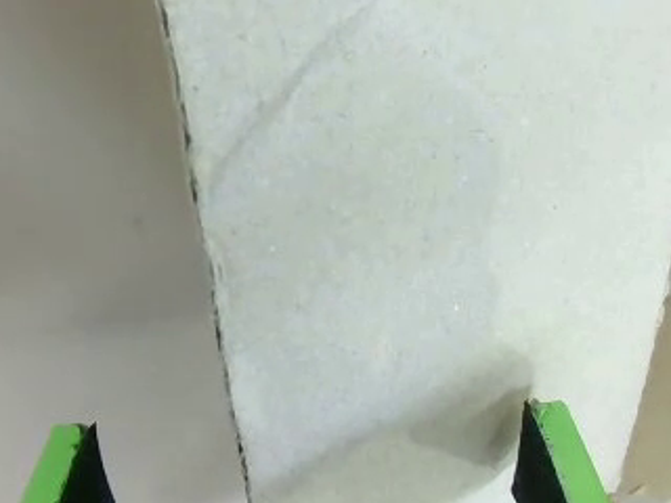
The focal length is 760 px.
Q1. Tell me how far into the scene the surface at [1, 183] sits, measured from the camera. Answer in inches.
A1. about 7.7 inches

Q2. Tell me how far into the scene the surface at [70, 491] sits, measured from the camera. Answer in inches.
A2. about 4.4 inches

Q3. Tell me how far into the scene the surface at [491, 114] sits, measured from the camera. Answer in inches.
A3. about 4.5 inches

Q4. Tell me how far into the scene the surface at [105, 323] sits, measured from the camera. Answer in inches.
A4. about 9.1 inches

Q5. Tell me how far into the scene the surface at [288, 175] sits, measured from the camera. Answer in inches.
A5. about 3.9 inches

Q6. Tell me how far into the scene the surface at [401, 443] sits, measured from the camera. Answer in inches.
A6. about 5.3 inches

